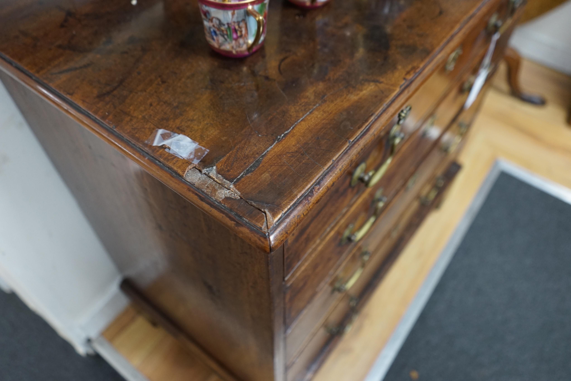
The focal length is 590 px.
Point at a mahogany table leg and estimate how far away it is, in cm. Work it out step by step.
Position in the image: (515, 78)
Opposite edges: (506, 49), (533, 104)
Size in the image = √((533 - 506)² + (104 - 49)²) = 61 px
True size ≈ 16.1 cm
Depth = focal length × true size / size in the image = 590 × 16.1 / 61 = 155.7 cm
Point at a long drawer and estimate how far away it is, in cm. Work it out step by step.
Position in the image: (377, 235)
Opposite edges: (288, 361), (486, 84)
Size in the image = √((486 - 288)² + (361 - 84)²) = 340 px
True size ≈ 51.2 cm
Depth = focal length × true size / size in the image = 590 × 51.2 / 340 = 88.8 cm
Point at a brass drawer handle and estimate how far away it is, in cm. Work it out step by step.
Position in the image: (385, 165)
Opposite edges: (353, 186), (412, 106)
Size in the image = √((412 - 353)² + (186 - 106)²) = 99 px
True size ≈ 11.4 cm
Depth = focal length × true size / size in the image = 590 × 11.4 / 99 = 67.9 cm
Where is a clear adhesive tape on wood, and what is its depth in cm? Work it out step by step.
Position in the image: (178, 145)
Opposite edges: (151, 134), (204, 155)
Size in the image = √((204 - 151)² + (155 - 134)²) = 57 px
True size ≈ 5.5 cm
Depth = focal length × true size / size in the image = 590 × 5.5 / 57 = 56.9 cm
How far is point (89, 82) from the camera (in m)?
0.615
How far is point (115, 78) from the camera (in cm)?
62.0
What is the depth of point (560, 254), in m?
1.271
